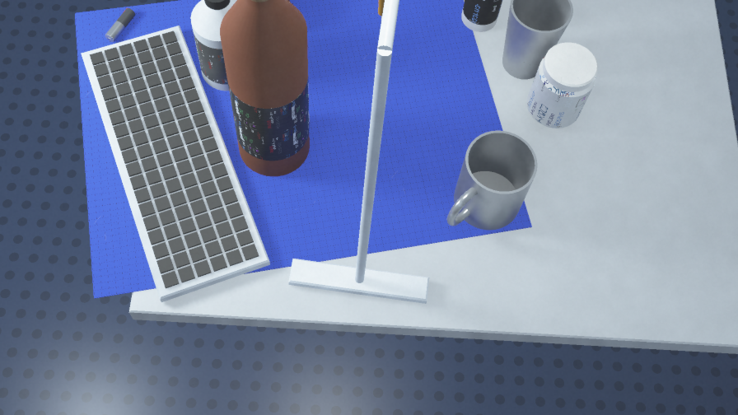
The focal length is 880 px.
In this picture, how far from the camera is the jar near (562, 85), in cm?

104.9

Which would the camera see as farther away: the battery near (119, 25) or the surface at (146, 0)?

surface at (146, 0)

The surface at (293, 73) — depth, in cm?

90.6

